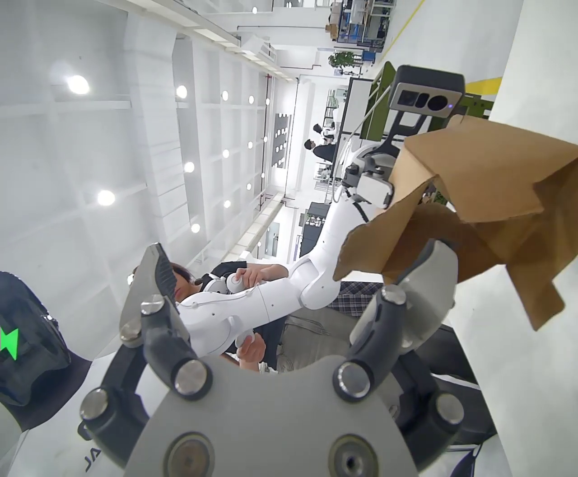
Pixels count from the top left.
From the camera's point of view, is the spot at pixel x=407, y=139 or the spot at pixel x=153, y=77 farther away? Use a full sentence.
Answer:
Comparing the spot at pixel x=407, y=139 and the spot at pixel x=153, y=77, the more distant object is the spot at pixel x=153, y=77.
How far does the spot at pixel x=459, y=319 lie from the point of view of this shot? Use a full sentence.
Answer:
The range from the camera to the spot at pixel x=459, y=319 is 383mm.
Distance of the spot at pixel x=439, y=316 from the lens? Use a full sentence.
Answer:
The spot at pixel x=439, y=316 appears at a camera distance of 75mm.
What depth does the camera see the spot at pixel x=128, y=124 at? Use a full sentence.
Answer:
Along the camera's viewing axis, the spot at pixel x=128, y=124 is 3798mm out.
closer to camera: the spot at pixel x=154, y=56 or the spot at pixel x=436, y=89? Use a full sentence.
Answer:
For the spot at pixel x=154, y=56 versus the spot at pixel x=436, y=89, closer to the camera is the spot at pixel x=436, y=89.
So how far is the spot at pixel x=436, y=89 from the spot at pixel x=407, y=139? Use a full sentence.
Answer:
From the spot at pixel x=436, y=89 to the spot at pixel x=407, y=139 it is 67mm.
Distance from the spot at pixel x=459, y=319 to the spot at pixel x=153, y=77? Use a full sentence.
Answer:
The distance of the spot at pixel x=153, y=77 from the spot at pixel x=459, y=319 is about 5200mm.
